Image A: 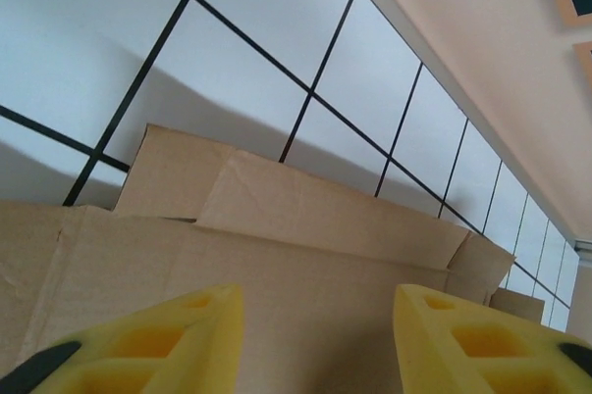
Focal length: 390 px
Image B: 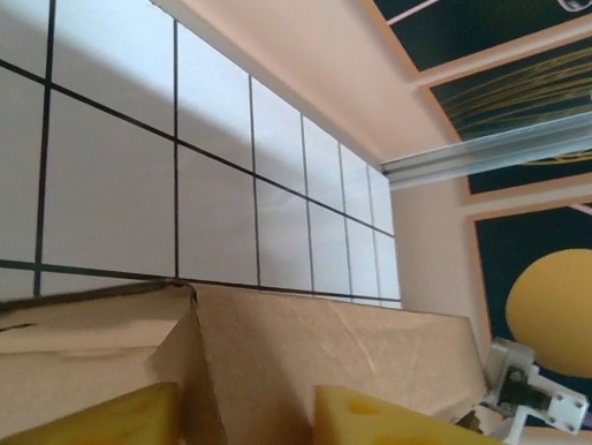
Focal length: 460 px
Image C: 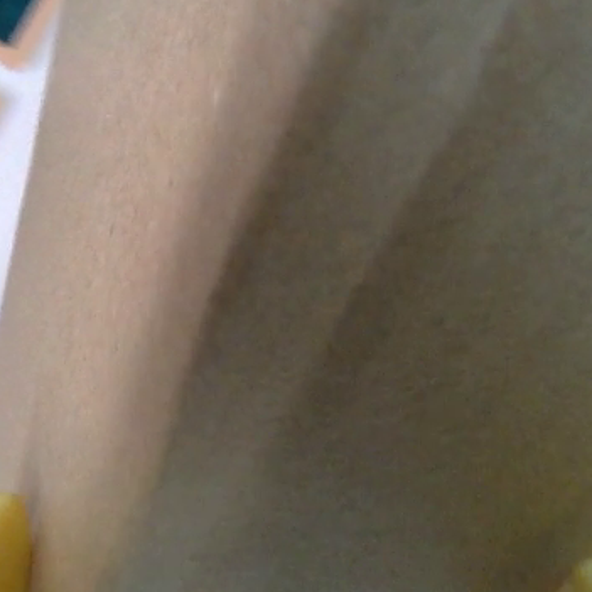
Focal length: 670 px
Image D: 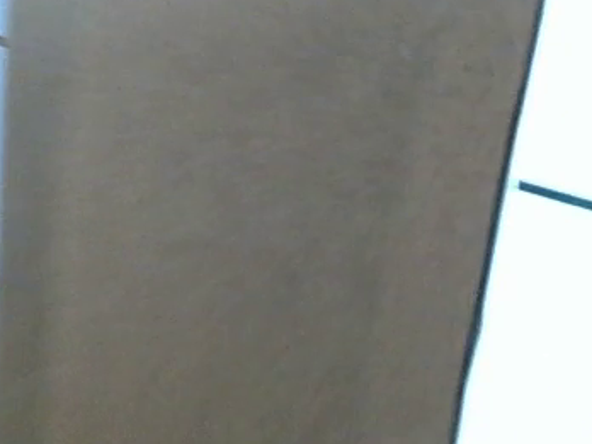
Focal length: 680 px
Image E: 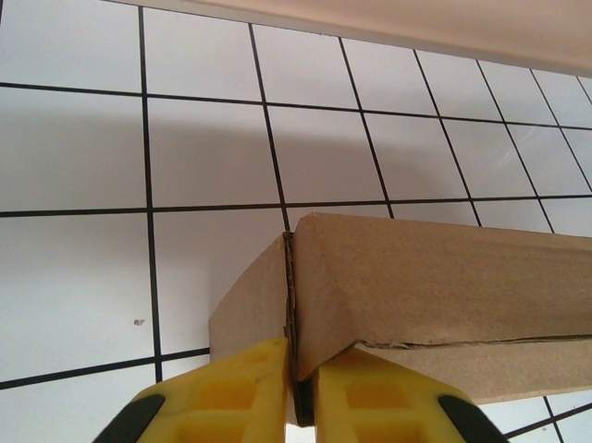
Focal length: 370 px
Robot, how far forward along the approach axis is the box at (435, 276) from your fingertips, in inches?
0.5 inches.
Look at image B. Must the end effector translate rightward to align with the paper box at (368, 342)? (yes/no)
Yes.
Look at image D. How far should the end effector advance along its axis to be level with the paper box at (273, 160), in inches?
5.7 inches.
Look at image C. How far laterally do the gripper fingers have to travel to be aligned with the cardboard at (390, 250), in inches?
0.4 inches to the right.
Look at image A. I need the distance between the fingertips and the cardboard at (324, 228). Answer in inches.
6.9 inches.
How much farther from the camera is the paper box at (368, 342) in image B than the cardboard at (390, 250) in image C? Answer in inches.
3.4 inches.
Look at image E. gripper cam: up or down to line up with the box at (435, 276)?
Up.
